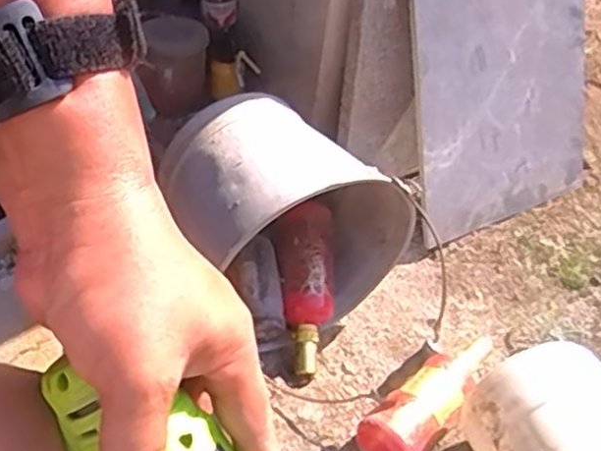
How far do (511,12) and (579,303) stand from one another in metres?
0.443

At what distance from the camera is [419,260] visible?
1157mm

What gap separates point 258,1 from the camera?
1.209 m

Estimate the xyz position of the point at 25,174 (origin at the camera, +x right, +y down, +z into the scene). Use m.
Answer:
(-0.102, -0.019, 0.262)

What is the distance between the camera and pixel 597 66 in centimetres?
155.1

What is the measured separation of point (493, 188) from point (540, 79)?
0.612ft

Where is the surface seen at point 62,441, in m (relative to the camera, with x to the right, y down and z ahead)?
(-0.100, 0.090, 0.302)

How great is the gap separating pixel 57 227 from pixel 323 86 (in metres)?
0.922

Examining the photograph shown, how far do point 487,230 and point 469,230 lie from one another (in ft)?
0.093

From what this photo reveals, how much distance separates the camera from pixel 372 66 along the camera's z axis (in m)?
1.109

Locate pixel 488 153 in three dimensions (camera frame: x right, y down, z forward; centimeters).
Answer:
(29.3, -11.5, 117.5)

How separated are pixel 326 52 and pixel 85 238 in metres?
0.913

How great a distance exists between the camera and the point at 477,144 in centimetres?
115.5

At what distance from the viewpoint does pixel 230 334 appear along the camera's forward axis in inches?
11.47

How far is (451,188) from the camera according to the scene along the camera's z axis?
112.9cm

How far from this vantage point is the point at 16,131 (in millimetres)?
257

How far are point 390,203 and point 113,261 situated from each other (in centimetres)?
74.7

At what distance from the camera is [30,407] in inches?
11.75
